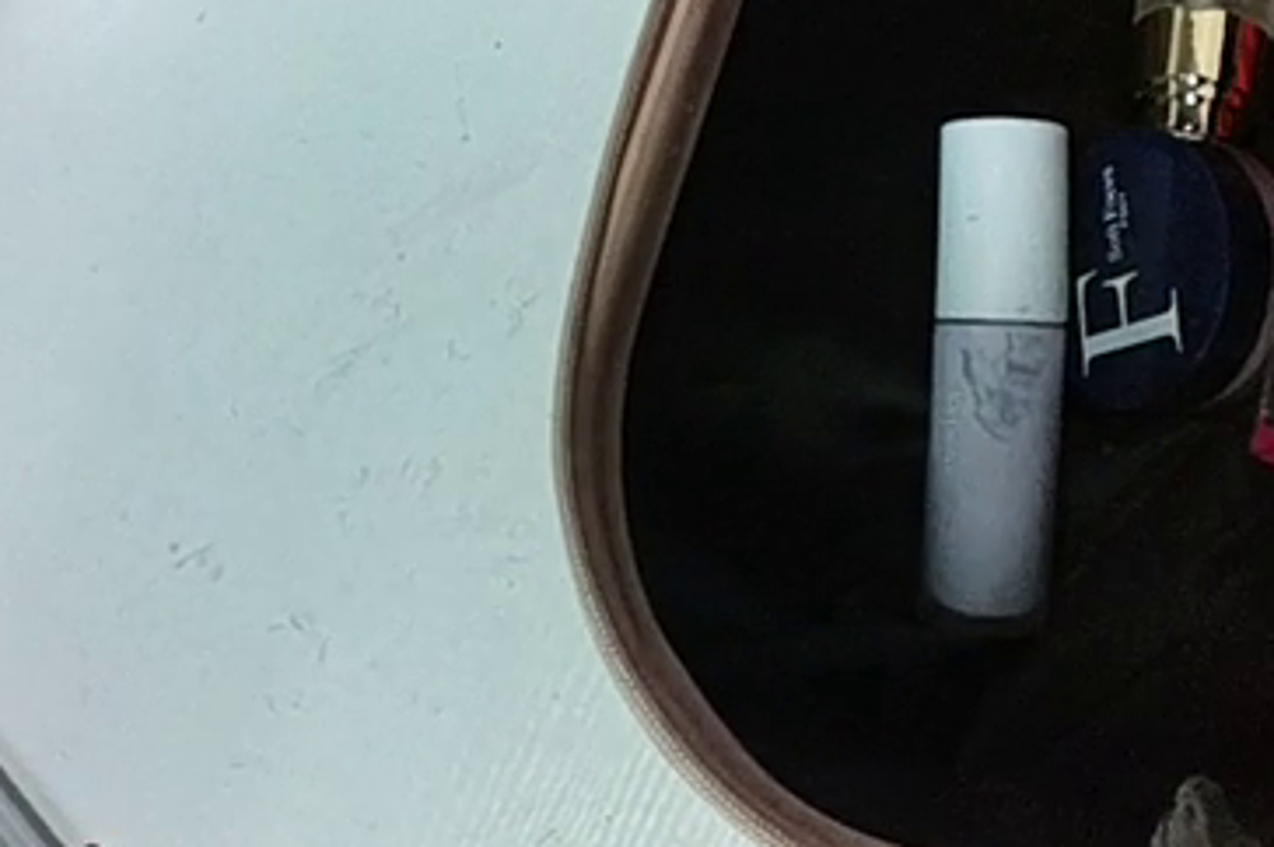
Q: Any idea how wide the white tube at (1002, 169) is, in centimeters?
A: 2.9 centimeters
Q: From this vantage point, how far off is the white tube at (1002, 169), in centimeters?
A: 25.8 centimeters
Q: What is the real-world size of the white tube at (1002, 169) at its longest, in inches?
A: 4.4 inches
